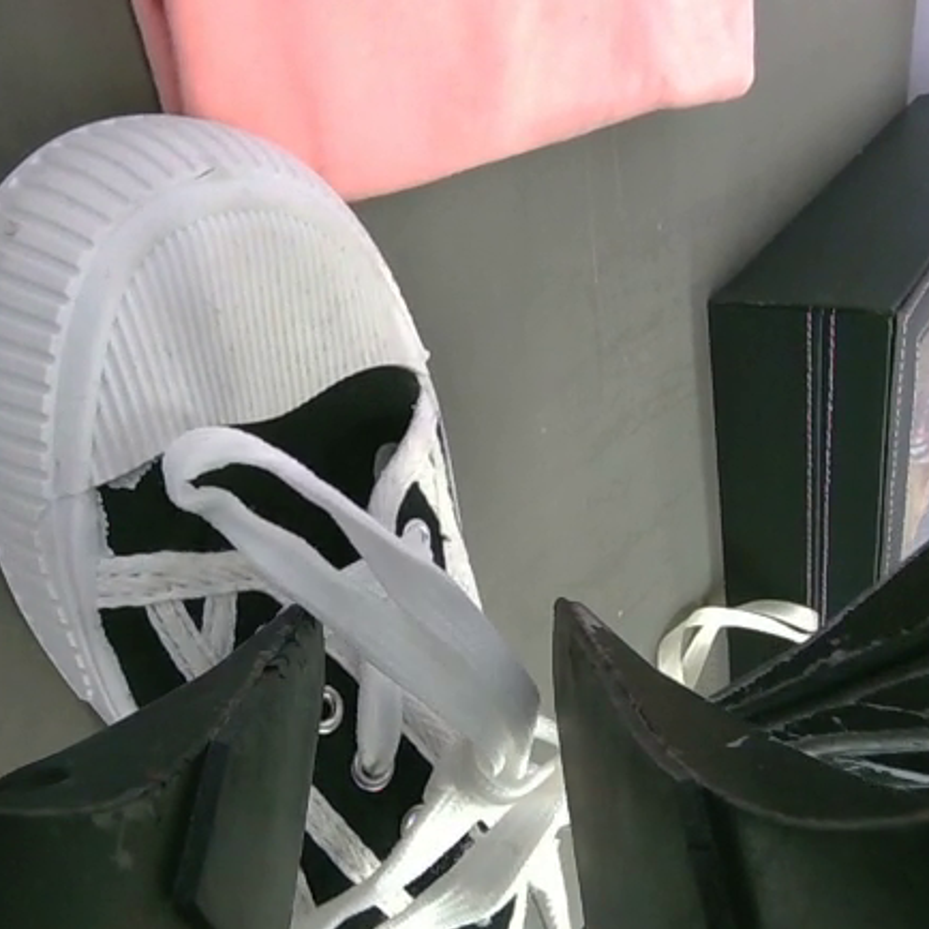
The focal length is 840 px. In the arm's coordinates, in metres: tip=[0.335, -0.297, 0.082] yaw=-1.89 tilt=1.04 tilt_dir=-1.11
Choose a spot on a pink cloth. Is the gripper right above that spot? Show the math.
Pink cloth: pixel (397, 95)
Where the gripper would land: (216, 560)
Offset right in the image ≈ 0.039 m
Offset up in the image ≈ 0.101 m
Image right, in the arm's axes = (cos(yaw), sin(yaw)) = (cos(-1.89), sin(-1.89)) = (-0.314, -0.949)
Image up, in the arm's axes = (-sin(yaw), cos(yaw)) = (0.949, -0.314)
Move = offset right × image right + offset up × image up = 0.039 × (-0.314, -0.949) + 0.101 × (0.949, -0.314) = (0.084, -0.069) m
Target = tip + move = (0.335, -0.297) + (0.084, -0.069) = (0.419, -0.366) m
Distance to move = √(0.084² + (-0.069)²) = 0.109 m
Lined up (within 0.02 m)? 0.109 ≥ 0.02, so no
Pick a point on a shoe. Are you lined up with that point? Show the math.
Shoe: pixel (200, 418)
Where the gripper would land: (216, 560)
Offset right in the image ≈ -0.030 m
Offset up in the image ≈ 0.037 m
Image right, in the arm's axes = (cos(yaw), sin(yaw)) = (cos(-1.89), sin(-1.89)) = (-0.314, -0.949)
Image up, in the arm's axes = (-sin(yaw), cos(yaw)) = (0.949, -0.314)
Move = offset right × image right + offset up × image up = -0.030 × (-0.314, -0.949) + 0.037 × (0.949, -0.314) = (0.045, 0.017) m
Target = tip + move = (0.335, -0.297) + (0.045, 0.017) = (0.380, -0.280) m
Distance to move = √(0.045² + 0.017²) = 0.048 m
Lined up (within 0.02 m)? 0.048 ≥ 0.02, so no
